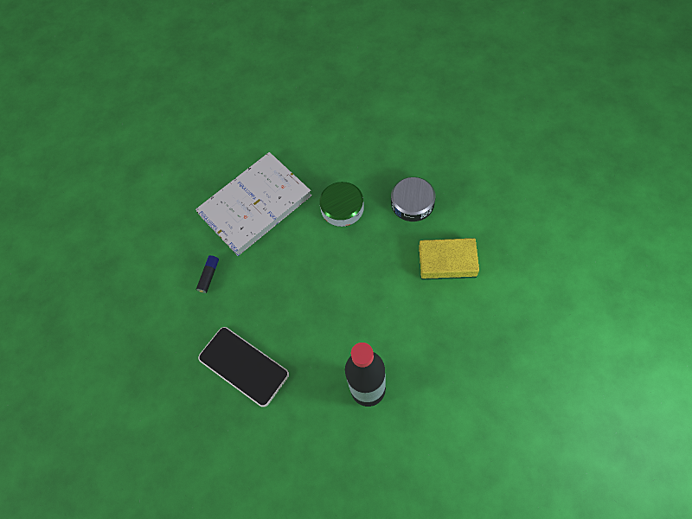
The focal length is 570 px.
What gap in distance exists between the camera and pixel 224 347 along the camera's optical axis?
101.5cm

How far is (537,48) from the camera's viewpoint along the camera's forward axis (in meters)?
1.259

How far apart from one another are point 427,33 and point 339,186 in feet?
1.533

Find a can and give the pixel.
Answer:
(342, 204)

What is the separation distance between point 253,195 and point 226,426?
44.1cm

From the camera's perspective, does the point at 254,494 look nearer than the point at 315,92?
Yes

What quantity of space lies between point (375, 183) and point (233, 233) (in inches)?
11.75

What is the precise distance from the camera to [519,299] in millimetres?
1022

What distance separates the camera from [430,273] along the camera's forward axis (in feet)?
3.359

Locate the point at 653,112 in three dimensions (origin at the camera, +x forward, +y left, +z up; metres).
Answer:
(1.168, -0.632, 0.303)

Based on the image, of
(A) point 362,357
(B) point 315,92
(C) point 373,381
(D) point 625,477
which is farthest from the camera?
(B) point 315,92

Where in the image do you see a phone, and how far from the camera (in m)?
(244, 367), 0.998 m

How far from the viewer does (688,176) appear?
1.101 metres

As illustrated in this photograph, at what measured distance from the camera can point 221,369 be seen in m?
0.999

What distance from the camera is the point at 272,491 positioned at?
917mm

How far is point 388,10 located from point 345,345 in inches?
32.05

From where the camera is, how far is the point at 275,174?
3.761 feet

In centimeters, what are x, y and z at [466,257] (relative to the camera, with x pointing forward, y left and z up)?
(102.7, -21.8, 0.4)

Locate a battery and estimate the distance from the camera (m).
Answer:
[207, 274], 1.064 m

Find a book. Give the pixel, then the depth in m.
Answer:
(253, 203), 1.121 m
